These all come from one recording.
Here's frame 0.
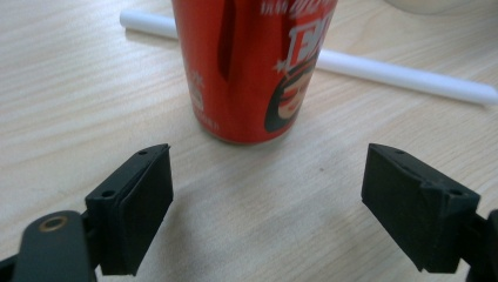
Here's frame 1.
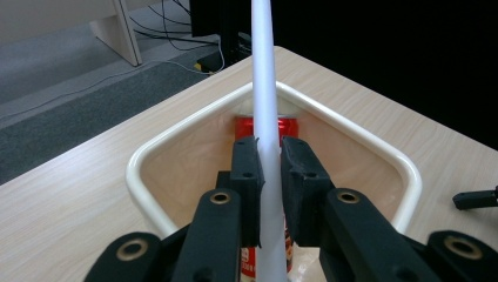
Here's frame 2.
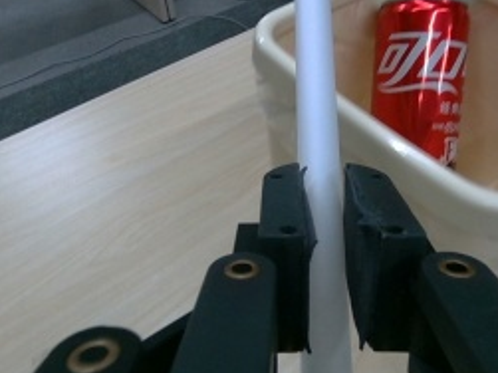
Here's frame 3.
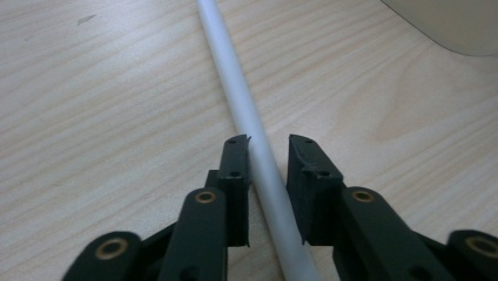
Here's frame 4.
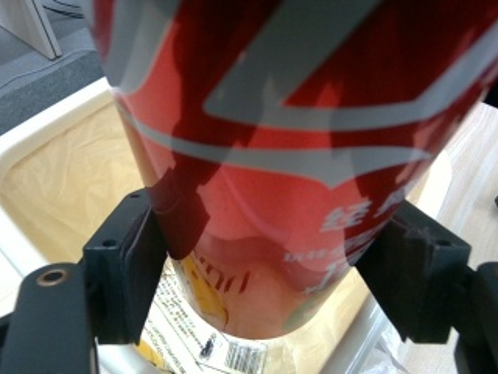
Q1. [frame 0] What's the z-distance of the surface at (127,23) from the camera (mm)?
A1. 166

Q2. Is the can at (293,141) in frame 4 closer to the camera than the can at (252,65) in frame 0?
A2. yes

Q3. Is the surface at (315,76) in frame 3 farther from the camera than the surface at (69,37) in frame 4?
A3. no

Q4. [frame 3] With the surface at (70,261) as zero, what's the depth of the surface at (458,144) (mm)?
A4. 23

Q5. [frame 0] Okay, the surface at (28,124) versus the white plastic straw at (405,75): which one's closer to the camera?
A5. surface at (28,124)

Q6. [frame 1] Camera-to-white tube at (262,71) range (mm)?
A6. 130

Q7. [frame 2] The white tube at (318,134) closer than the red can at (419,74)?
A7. yes

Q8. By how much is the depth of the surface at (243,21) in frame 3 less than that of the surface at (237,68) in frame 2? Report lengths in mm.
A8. 290

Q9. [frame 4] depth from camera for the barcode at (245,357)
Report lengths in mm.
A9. 224

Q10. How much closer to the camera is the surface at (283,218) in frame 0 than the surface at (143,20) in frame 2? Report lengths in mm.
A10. 1601

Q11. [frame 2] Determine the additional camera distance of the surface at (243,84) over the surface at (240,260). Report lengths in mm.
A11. 352

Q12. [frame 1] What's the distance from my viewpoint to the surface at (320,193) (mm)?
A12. 78

